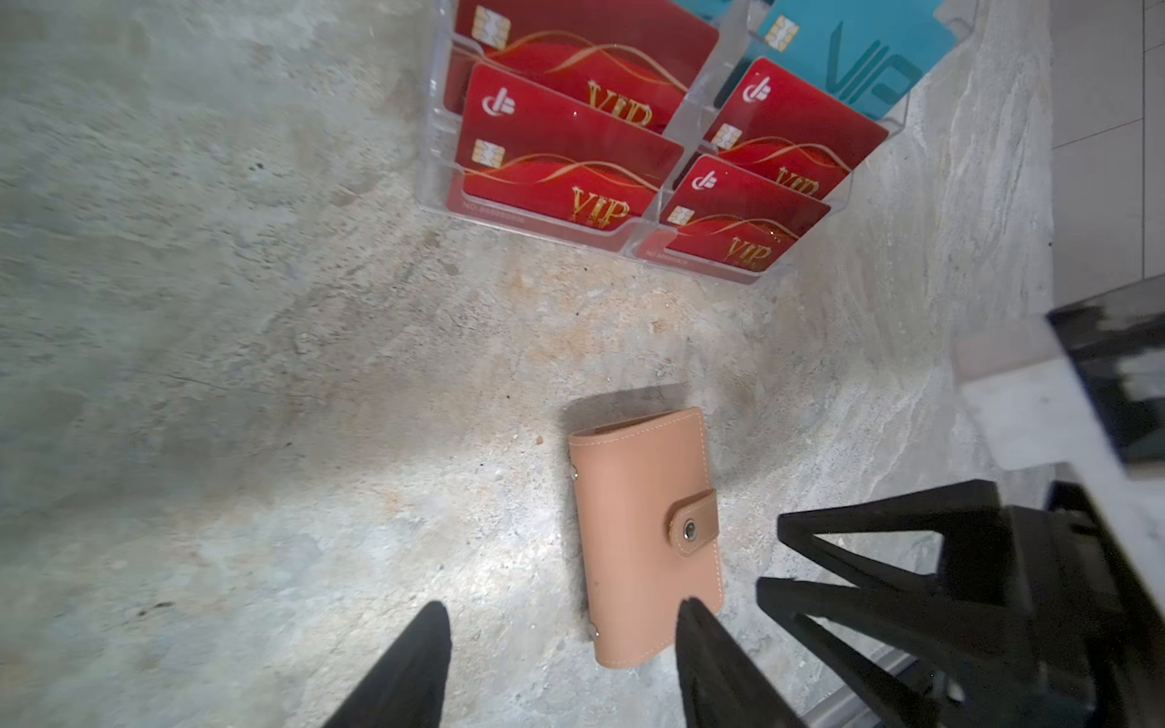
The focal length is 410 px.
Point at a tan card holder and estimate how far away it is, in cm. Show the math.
Position in the image: (649, 524)
Edges: (636, 419), (664, 647)
Size in the image = √((664 − 636)² + (647 − 419)²) = 230 px
True size ≈ 10.8 cm
Distance from the camera = focal length × true size ÷ size in the image = 410 × 10.8 ÷ 230 = 19.3 cm
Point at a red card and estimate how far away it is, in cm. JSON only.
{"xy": [786, 132], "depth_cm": 17.7}
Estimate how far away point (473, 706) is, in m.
0.18
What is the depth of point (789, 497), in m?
0.27
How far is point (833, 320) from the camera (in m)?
0.28
